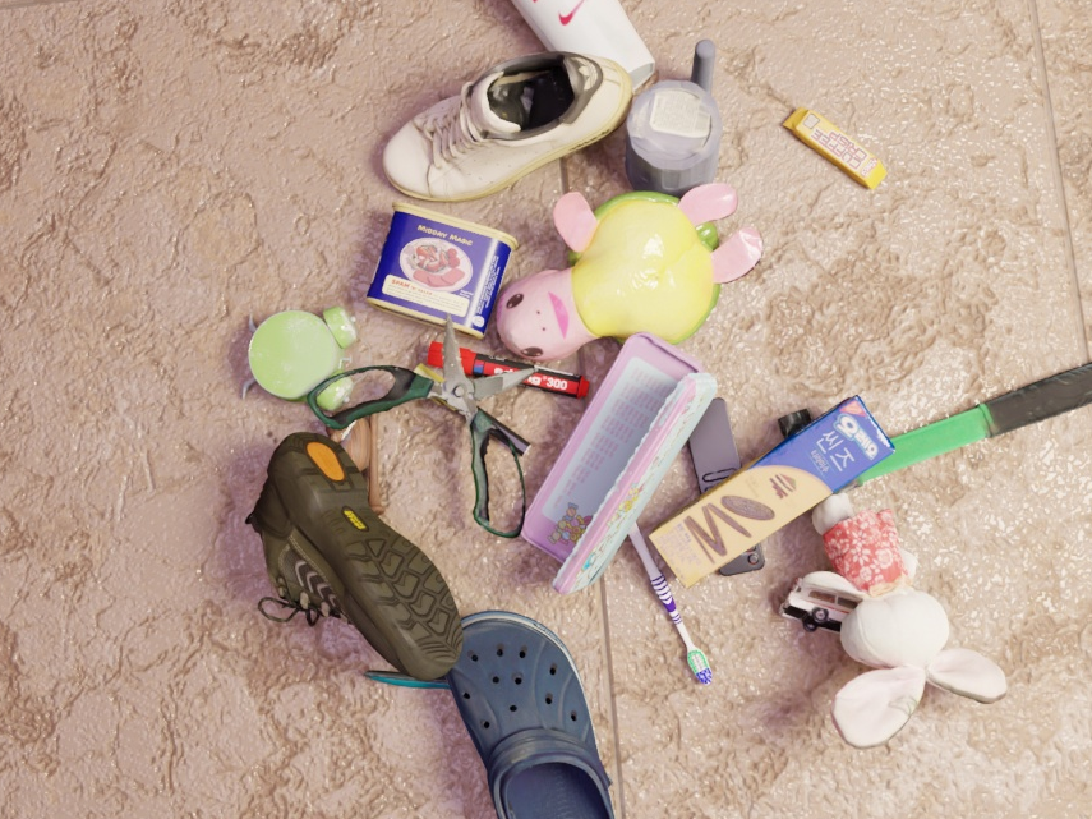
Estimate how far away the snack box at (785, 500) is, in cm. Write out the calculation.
Edges: (665, 563), (876, 422)
Physical span across the line of sight ≈ 20.9 cm
Apparent span = √((876 − 665)² + (563 − 422)²) = 254 px
Focal length ≈ 1170 px
Distance from the camera = focal length × physical span ÷ apparent span = 1170 × 20.9 ÷ 254 = 96.3 cm
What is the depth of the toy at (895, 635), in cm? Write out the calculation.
Edges: (835, 493), (985, 703)
Physical span across the line of sight ≈ 20.4 cm
Apparent span = √((985 − 835)² + (703 − 493)²) = 258 px
Distance from the camera = focal length × physical span ÷ apparent span = 1170 × 20.4 ÷ 258 = 92.5 cm
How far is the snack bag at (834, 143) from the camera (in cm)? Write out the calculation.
Edges: (791, 113), (882, 181)
Physical span across the line of sight ≈ 10.1 cm
Apparent span = √((882 − 791)² + (181 − 113)²) = 114 px
Distance from the camera = focal length × physical span ÷ apparent span = 1170 × 10.1 ÷ 114 = 103.7 cm
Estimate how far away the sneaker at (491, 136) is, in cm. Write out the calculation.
Edges: (389, 183), (619, 66)
Physical span across the line of sight ≈ 22.1 cm
Apparent span = √((619 − 389)² + (183 − 66)²) = 258 px
Distance from the camera = focal length × physical span ÷ apparent span = 1170 × 22.1 ÷ 258 = 100.2 cm
